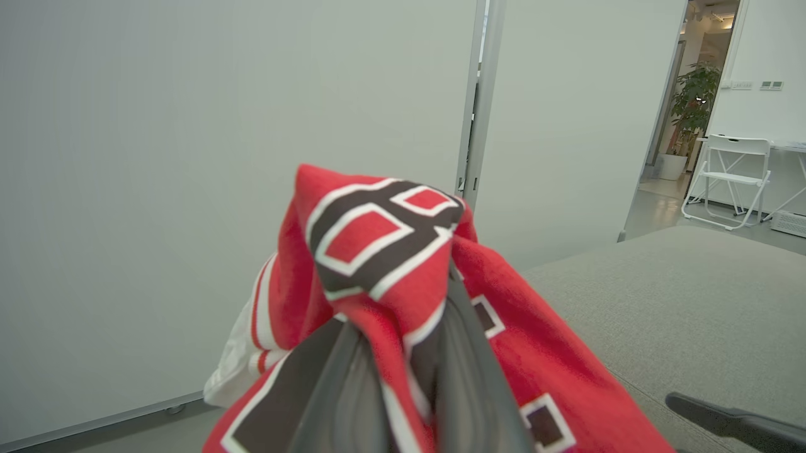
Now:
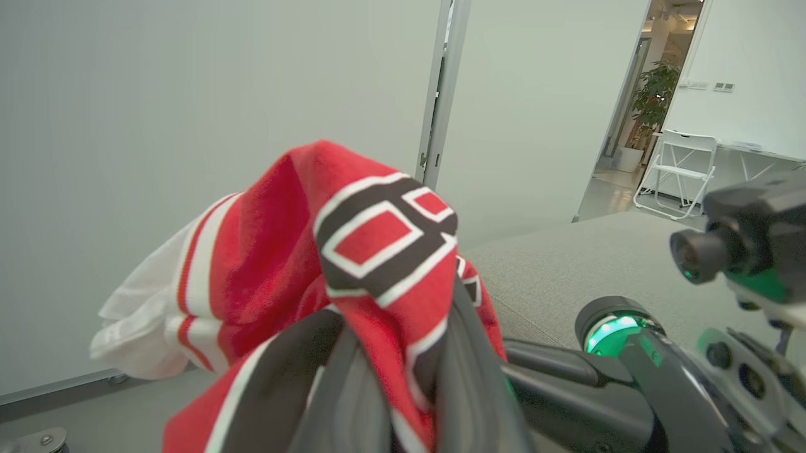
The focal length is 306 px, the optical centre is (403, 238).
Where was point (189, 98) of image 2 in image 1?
[240, 141]
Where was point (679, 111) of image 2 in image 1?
[724, 114]
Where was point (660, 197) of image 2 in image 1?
[711, 206]
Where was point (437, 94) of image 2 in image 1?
[473, 117]
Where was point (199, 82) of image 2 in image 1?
[249, 126]
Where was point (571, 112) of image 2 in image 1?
[611, 126]
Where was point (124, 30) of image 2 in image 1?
[181, 82]
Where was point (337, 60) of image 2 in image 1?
[376, 94]
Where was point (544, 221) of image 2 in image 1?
[588, 239]
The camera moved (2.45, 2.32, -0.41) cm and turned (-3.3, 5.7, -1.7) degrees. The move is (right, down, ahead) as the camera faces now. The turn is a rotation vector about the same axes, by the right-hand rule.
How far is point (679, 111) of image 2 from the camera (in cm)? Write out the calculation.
In image 1: (724, 114)
Lens distortion: too large to triangulate
Depth: about 312.2 cm
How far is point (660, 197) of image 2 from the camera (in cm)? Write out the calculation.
In image 1: (711, 206)
Lens distortion: too large to triangulate
Depth: about 303.5 cm
